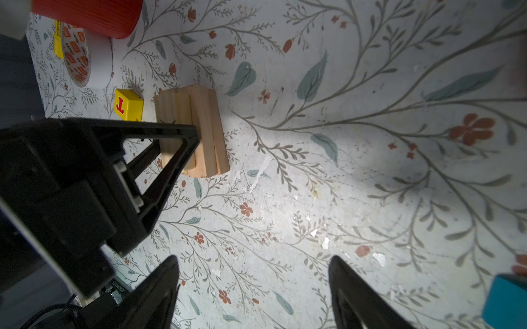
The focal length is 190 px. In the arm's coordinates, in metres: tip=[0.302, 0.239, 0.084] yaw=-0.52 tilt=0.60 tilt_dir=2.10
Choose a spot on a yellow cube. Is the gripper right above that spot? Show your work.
Yellow cube: pixel (127, 104)
Going straight down, the gripper lands at: (297, 208)
Error right in the image ≈ -0.204 m
Error up in the image ≈ 0.089 m
Image right, in the arm's axes = (cos(yaw), sin(yaw)) = (cos(-0.52), sin(-0.52)) = (0.868, -0.497)
Image up, in the arm's axes = (-sin(yaw), cos(yaw)) = (0.497, 0.868)
Move = error right × image right + error up × image up = -0.204 × (0.868, -0.497) + 0.089 × (0.497, 0.868) = (-0.133, 0.179) m
Goal = tip + move = (0.302, 0.239) + (-0.133, 0.179) = (0.169, 0.418) m
Length of the move = √((-0.133)² + 0.179²) = 0.223 m
Lined up (within 0.02 m)? 0.223 ≥ 0.02, so no
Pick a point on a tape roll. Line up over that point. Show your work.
Tape roll: pixel (94, 74)
Going straight down, the gripper lands at: (297, 208)
Error right in the image ≈ -0.272 m
Error up in the image ≈ 0.129 m
Image right, in the arm's axes = (cos(yaw), sin(yaw)) = (cos(-0.52), sin(-0.52)) = (0.868, -0.497)
Image up, in the arm's axes = (-sin(yaw), cos(yaw)) = (0.497, 0.868)
Move = error right × image right + error up × image up = -0.272 × (0.868, -0.497) + 0.129 × (0.497, 0.868) = (-0.172, 0.247) m
Goal = tip + move = (0.302, 0.239) + (-0.172, 0.247) = (0.130, 0.486) m
Length of the move = √((-0.172)² + 0.247²) = 0.301 m
Lined up to begin with (within 0.02 m)? 0.301 ≥ 0.02, so no
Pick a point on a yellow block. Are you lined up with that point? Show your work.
Yellow block: pixel (57, 49)
Going straight down, the gripper lands at: (297, 208)
Error right in the image ≈ -0.365 m
Error up in the image ≈ 0.173 m
Image right, in the arm's axes = (cos(yaw), sin(yaw)) = (cos(-0.52), sin(-0.52)) = (0.868, -0.497)
Image up, in the arm's axes = (-sin(yaw), cos(yaw)) = (0.497, 0.868)
Move = error right × image right + error up × image up = -0.365 × (0.868, -0.497) + 0.173 × (0.497, 0.868) = (-0.231, 0.332) m
Goal = tip + move = (0.302, 0.239) + (-0.231, 0.332) = (0.071, 0.571) m
Length of the move = √((-0.231)² + 0.332²) = 0.404 m
Lined up (within 0.02 m)? 0.404 ≥ 0.02, so no
